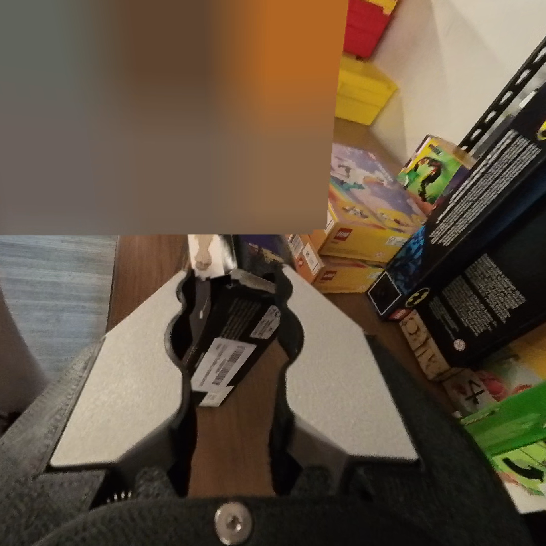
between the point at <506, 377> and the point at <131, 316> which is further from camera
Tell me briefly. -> the point at <506, 377>
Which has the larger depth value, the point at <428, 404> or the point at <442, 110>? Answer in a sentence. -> I'd go with the point at <442, 110>.
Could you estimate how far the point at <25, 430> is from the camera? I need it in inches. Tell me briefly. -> Looks like 2.4 inches.
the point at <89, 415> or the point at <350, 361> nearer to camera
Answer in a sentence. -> The point at <89, 415> is in front.
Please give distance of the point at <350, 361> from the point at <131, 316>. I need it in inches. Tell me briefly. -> Around 2.6 inches.
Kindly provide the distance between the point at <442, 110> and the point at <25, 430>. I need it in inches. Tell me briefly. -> Straight line: 34.6 inches.
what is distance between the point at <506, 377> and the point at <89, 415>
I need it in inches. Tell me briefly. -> 13.9 inches
